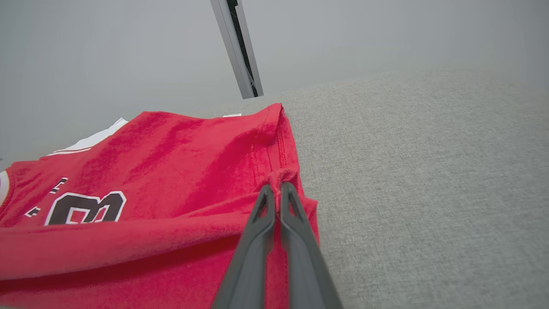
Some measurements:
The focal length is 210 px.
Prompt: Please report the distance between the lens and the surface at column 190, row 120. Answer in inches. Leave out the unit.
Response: 9.8

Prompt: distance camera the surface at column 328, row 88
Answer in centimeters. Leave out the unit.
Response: 31.9

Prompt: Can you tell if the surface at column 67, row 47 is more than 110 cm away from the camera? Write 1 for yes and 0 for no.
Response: 0

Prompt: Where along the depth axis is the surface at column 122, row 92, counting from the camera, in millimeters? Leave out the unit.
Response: 606

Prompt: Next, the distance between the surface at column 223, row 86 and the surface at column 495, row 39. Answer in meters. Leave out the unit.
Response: 0.751

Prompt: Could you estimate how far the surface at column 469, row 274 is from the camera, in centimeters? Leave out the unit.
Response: 11.0

